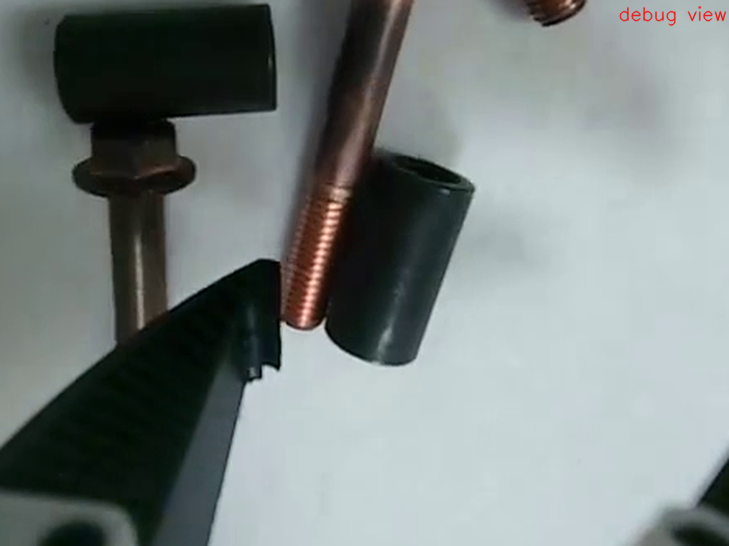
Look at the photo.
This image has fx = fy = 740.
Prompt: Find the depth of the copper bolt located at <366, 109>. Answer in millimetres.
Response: 125 millimetres.

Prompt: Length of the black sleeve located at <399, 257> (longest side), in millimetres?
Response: 37 millimetres.

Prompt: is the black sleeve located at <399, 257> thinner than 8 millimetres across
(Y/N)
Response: N.

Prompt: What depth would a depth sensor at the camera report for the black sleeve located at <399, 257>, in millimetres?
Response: 128 millimetres.

